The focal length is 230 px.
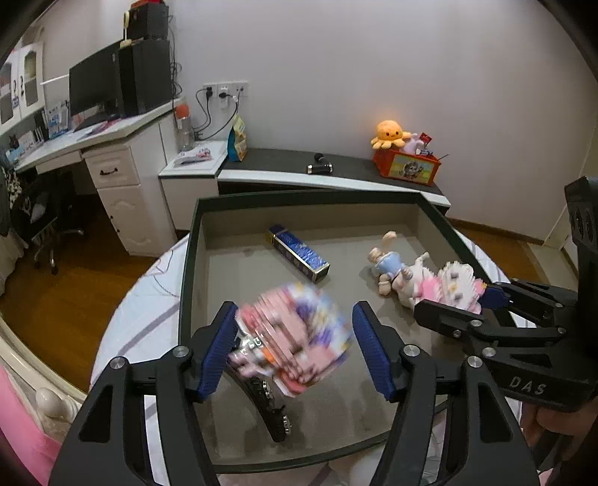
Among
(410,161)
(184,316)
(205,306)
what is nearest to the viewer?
(184,316)

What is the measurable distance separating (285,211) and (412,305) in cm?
16.5

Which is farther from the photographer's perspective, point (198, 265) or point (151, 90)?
point (151, 90)

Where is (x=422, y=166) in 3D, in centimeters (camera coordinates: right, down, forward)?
(67.6, -41.7, 102.3)

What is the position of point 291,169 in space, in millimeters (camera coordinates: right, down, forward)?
(-10, -358, 1040)

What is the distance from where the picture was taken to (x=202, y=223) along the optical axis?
0.753ft

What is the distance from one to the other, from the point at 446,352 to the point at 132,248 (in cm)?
138.0

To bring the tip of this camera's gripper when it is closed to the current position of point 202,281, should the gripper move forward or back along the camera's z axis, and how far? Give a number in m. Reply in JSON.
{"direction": "forward", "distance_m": 0.070}

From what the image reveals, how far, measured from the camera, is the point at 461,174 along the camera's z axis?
1228 mm

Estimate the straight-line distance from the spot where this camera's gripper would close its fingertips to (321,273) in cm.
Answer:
9.6

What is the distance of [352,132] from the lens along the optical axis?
1134mm

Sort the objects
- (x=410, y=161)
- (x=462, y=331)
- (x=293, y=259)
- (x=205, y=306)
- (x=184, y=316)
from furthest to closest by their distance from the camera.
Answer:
(x=410, y=161) → (x=293, y=259) → (x=205, y=306) → (x=184, y=316) → (x=462, y=331)

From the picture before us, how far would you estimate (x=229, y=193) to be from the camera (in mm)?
1017

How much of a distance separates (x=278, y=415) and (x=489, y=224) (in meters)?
2.251

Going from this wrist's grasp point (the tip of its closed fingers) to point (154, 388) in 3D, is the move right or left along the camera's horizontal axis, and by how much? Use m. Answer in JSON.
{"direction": "left", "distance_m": 0.049}

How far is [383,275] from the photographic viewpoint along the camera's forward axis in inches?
8.58

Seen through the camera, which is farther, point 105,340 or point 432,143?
point 432,143

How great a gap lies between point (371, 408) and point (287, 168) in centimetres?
104.0

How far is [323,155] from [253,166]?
1.346ft

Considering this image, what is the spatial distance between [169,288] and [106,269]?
4.116 ft

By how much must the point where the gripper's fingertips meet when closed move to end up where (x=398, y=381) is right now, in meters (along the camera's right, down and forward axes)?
(0.036, 0.011, -0.068)

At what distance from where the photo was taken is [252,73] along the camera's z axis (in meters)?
0.916

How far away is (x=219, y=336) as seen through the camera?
8.6cm

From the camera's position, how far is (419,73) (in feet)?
2.723

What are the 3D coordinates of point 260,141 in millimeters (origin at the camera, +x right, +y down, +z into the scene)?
(-184, -583, 1191)

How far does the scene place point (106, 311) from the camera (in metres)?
0.838

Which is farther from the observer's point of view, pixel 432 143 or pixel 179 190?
pixel 432 143
